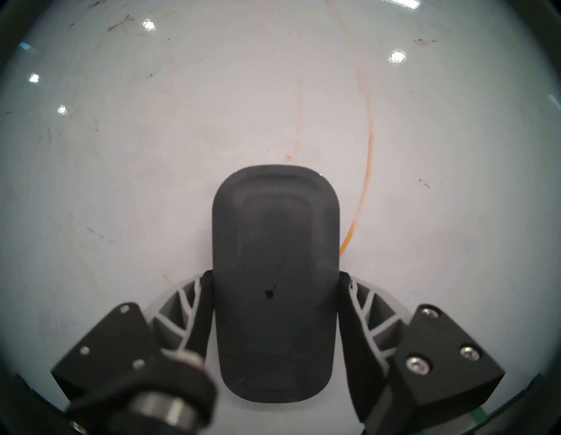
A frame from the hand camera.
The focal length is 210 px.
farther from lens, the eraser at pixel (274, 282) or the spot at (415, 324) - the eraser at pixel (274, 282)
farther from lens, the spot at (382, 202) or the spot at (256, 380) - the spot at (382, 202)
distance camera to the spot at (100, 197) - 112 millimetres
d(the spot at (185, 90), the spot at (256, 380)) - 156 millimetres
